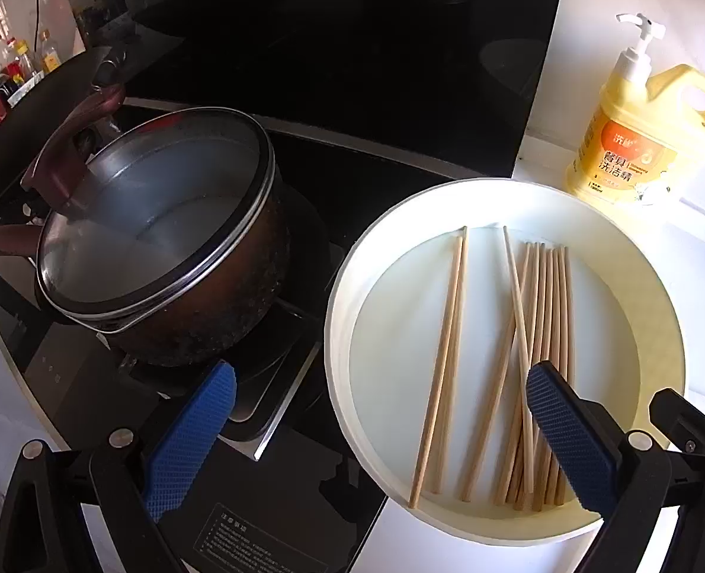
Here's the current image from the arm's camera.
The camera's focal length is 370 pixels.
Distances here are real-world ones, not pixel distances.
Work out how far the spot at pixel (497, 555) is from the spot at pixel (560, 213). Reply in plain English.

That's roughly 302 millimeters.

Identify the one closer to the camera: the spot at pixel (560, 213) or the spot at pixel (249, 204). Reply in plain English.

The spot at pixel (249, 204), by the look of it.

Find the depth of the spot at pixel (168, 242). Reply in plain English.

It's about 306 millimeters away.

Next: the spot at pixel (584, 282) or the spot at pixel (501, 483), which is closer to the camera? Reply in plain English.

The spot at pixel (501, 483) sits closer.

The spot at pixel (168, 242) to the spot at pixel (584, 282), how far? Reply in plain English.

Around 393 millimeters, point to point.

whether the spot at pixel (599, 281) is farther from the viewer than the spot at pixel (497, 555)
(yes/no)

Yes.

